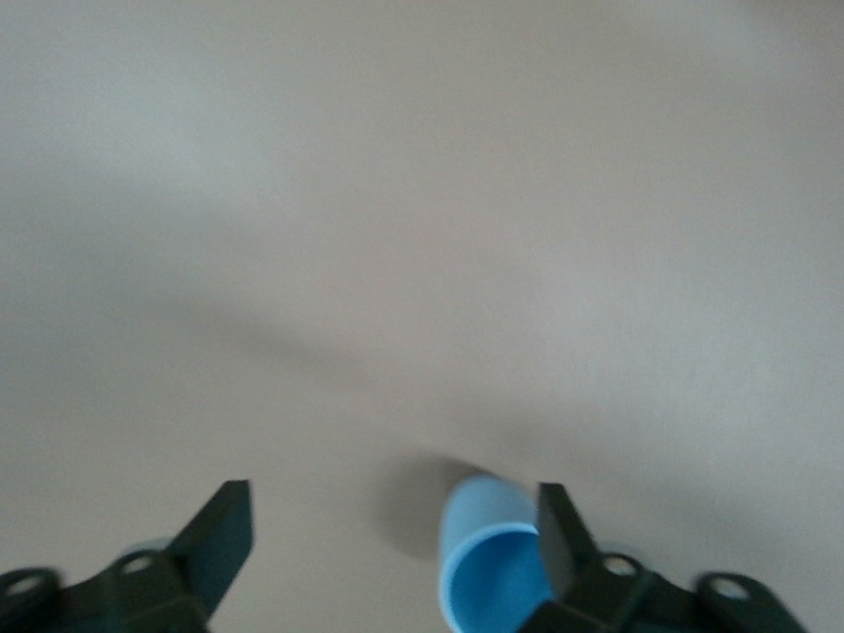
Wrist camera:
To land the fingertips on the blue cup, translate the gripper 5.8cm right, 11.3cm down and 14.5cm forward.
